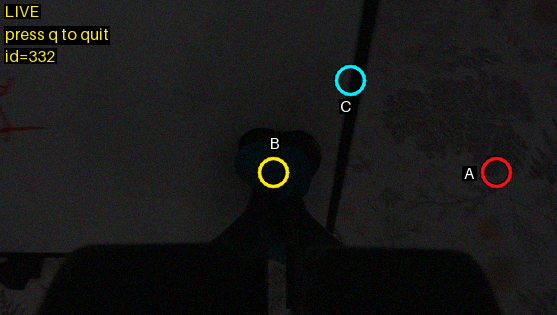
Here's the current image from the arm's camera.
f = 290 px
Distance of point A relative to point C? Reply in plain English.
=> The real-world distance between point C and point A is approximately 23.0 centimetres.
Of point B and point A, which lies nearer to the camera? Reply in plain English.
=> Point B and point A differ in depth, and the closer of them is point B.
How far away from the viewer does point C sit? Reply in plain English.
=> Judging by eye, point C is 11.9 centimetres from the camera.
